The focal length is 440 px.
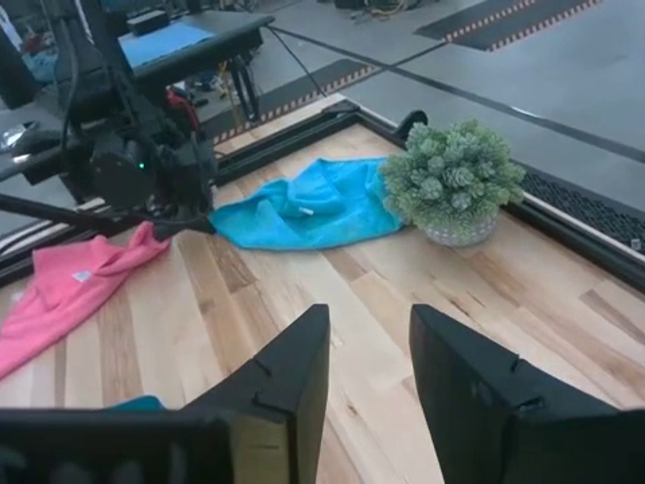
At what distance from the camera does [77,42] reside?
532 mm

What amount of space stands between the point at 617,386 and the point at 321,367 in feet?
1.26

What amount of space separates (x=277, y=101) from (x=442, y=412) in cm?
352.0

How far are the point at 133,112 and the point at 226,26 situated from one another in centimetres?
75.3

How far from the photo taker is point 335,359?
0.45 m

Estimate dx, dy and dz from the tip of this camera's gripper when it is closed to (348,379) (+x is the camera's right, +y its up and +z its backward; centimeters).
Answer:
(1.4, -11.7, -32.3)

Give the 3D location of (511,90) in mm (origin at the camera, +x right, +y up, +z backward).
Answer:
(1133, 907, -2595)

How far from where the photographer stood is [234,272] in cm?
60.5

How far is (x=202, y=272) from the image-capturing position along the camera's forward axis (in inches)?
24.54

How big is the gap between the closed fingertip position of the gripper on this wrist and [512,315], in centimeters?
38.1

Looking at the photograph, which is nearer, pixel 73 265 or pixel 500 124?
pixel 73 265

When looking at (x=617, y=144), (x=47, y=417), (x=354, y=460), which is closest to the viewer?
(x=47, y=417)

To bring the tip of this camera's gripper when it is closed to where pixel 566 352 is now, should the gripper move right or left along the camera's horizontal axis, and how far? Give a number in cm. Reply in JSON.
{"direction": "right", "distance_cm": 21.2}

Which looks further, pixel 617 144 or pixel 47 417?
pixel 617 144

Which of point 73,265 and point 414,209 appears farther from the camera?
point 73,265

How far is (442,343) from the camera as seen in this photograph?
0.08 m

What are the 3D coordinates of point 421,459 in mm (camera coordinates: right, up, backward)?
(82, -180, -357)

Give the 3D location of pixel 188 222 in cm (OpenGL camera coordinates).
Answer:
(-18.1, 2.6, -59.4)

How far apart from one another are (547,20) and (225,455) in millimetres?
4034

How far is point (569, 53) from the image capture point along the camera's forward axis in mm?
2780

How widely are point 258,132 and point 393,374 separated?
67.4 cm

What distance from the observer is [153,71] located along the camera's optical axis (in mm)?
1061

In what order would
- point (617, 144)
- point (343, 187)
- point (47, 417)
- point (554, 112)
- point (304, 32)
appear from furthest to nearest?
point (304, 32) → point (554, 112) → point (617, 144) → point (343, 187) → point (47, 417)

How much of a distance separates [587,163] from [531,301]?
181.7 cm

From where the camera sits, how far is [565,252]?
484 millimetres

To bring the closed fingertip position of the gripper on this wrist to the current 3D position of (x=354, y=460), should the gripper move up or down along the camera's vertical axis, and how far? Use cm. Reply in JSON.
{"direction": "down", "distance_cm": 16.7}

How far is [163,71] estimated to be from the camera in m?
1.07
